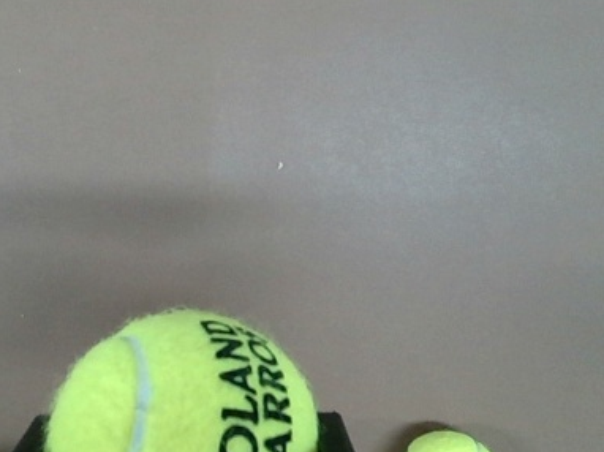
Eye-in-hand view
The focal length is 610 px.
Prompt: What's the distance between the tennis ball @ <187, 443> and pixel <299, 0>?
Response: 38.2 centimetres

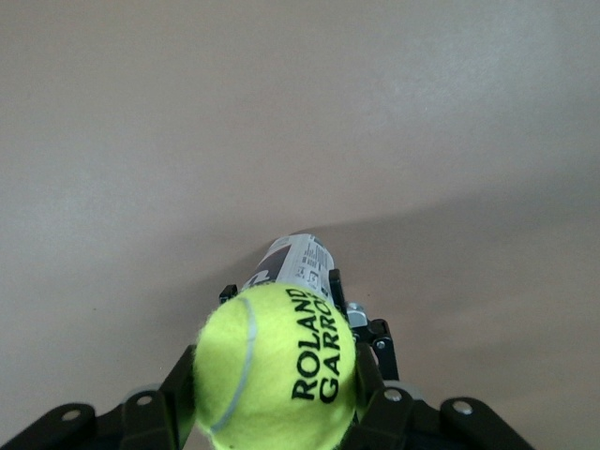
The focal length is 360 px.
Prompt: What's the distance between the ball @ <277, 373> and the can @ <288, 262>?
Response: 12.5 centimetres

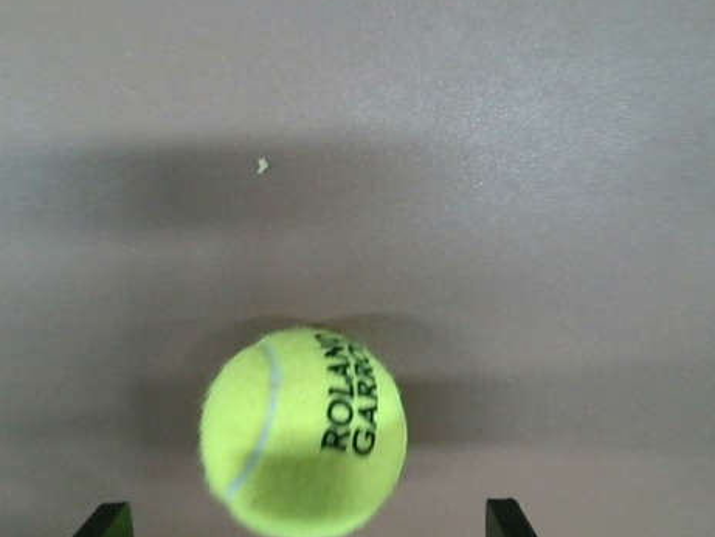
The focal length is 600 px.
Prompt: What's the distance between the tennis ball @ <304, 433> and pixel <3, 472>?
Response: 15.3 centimetres

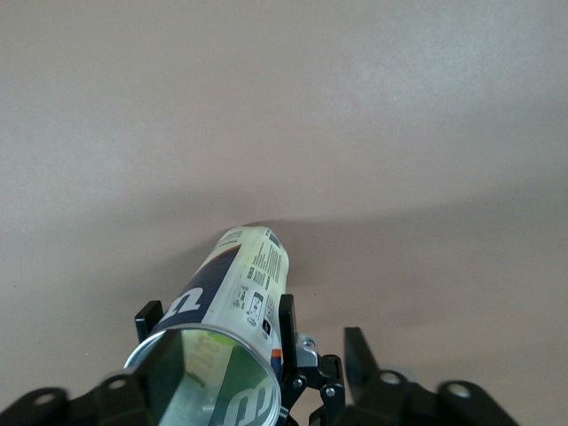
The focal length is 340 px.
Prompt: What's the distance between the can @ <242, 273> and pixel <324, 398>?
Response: 8.6 centimetres

